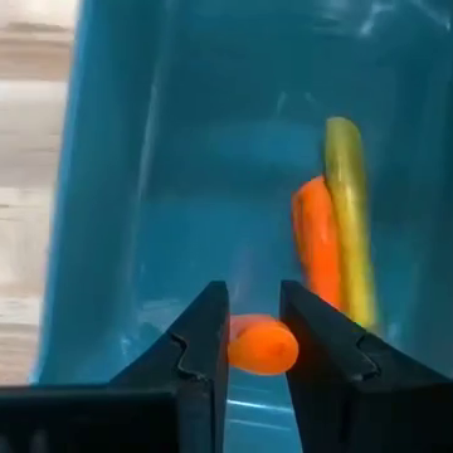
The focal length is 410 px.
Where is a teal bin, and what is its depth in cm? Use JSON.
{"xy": [122, 189], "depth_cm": 15.5}
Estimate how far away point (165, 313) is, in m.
0.171
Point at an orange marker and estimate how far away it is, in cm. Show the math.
Pixel: (262, 345)
Opposite edges: (263, 315), (263, 375)
Size in the image = 375 - 315 = 60 px
Actual size: about 1.3 cm
Depth = focal length * actual size / size in the image = 410 * 1.3 / 60 = 8.9 cm
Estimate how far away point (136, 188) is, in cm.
16.4
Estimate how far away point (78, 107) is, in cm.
11.9
